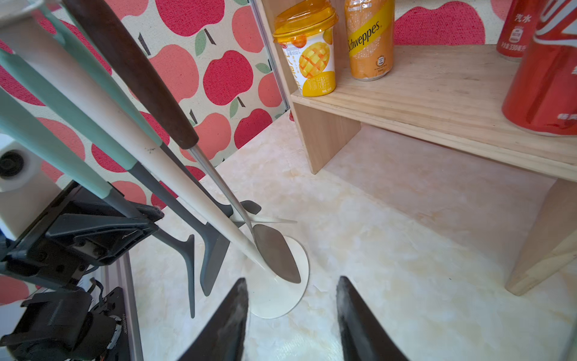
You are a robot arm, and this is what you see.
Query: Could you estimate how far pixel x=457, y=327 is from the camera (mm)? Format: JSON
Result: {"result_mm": 269}
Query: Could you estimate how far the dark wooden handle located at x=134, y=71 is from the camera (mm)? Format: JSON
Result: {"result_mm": 135}
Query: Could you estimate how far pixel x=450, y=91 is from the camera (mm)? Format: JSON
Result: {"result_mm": 252}
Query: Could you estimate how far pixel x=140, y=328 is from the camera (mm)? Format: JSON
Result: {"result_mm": 405}
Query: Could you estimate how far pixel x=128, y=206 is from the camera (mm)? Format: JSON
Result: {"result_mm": 193}
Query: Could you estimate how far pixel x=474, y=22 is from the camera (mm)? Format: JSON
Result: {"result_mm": 345}
